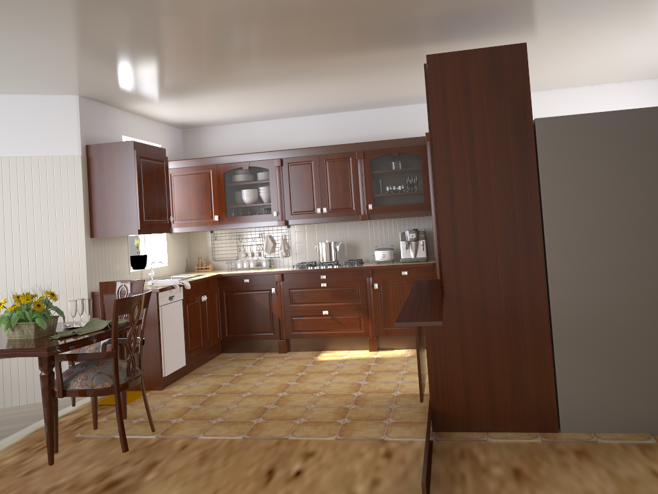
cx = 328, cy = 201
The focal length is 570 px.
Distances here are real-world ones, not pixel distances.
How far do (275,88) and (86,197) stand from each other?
6.02ft

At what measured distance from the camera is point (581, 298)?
123 inches

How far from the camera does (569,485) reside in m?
2.55

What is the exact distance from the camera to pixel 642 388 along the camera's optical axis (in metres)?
3.06

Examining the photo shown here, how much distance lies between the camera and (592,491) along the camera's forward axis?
8.14 ft

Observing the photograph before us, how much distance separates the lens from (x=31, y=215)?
4.53 meters

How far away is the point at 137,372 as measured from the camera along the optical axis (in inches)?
117

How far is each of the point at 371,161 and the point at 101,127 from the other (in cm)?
252

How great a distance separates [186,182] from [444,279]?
11.7 ft

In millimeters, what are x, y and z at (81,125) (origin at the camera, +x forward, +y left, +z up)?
(4730, 2063, 636)

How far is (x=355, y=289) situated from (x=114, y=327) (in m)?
3.04

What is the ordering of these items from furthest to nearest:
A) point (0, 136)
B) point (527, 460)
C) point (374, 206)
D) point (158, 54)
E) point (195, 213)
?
point (195, 213)
point (374, 206)
point (0, 136)
point (158, 54)
point (527, 460)

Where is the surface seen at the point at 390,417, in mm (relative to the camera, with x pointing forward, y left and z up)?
(3572, -386, -1355)

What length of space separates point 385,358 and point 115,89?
326cm

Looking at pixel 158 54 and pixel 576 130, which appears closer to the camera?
pixel 576 130

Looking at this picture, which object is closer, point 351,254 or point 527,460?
point 527,460

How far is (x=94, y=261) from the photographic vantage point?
4.76 metres

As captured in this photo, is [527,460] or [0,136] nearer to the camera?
[527,460]

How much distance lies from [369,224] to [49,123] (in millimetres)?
3196

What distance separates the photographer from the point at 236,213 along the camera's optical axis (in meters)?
5.91

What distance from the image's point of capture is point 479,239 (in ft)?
10.7

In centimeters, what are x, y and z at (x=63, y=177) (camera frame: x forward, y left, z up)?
(463, 216, 19)

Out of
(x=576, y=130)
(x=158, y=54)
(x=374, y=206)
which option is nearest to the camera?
(x=576, y=130)
